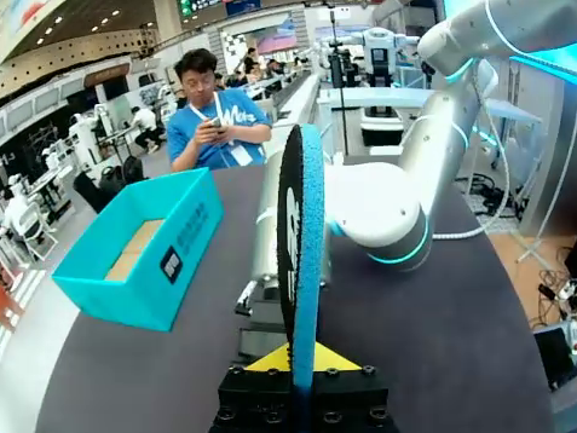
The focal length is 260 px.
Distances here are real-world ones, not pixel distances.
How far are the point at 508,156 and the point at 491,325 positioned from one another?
2760 mm

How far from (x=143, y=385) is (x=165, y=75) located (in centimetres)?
876.5

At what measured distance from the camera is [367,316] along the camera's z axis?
365 millimetres

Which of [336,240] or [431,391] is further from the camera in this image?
[336,240]

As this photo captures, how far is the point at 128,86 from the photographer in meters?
5.53

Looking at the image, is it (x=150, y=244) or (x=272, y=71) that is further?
(x=272, y=71)

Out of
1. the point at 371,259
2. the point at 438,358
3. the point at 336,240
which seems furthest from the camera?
the point at 336,240

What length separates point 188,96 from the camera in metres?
1.10

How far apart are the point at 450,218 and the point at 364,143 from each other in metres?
2.44

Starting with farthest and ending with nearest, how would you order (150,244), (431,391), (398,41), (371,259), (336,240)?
(398,41), (336,240), (371,259), (150,244), (431,391)

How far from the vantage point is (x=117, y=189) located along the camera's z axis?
1.26 meters

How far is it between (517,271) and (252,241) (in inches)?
64.21

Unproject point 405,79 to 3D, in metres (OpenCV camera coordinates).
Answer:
(2.430, -3.037, 4.526)

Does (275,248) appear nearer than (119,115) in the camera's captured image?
Yes

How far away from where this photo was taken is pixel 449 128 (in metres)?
0.32

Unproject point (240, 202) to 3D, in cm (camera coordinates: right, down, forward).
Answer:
(-13.6, -4.0, 71.5)

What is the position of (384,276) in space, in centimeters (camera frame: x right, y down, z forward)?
(16.9, 10.4, 42.2)

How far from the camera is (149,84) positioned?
20.360 feet

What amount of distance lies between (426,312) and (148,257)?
0.46 metres

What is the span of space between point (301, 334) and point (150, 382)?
406mm

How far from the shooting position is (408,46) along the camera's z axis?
2.02 m

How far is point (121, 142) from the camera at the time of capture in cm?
429.4

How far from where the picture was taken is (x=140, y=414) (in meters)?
0.26
